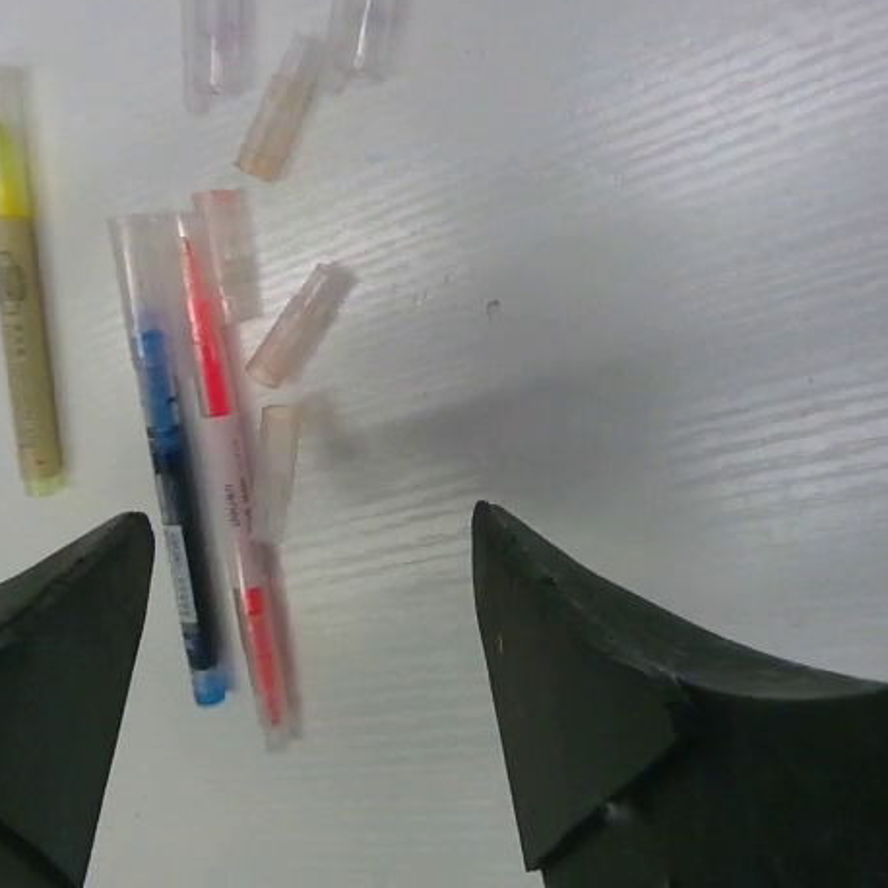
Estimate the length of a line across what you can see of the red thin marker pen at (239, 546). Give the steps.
True size ~ 15.4 cm
Endpoints: (184, 215), (273, 746)
Size in the image = sqrt((273 - 184)**2 + (746 - 215)**2) = 538 px
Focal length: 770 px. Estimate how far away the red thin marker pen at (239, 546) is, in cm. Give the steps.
Distance = focal length * true size / size in the image = 770 * 15.4 / 538 = 22.0 cm
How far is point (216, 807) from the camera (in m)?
0.242
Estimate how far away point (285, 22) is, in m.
0.176
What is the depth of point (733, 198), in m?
0.156
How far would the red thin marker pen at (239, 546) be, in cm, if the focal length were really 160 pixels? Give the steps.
Distance = focal length * true size / size in the image = 160 * 15.4 / 538 = 4.6 cm
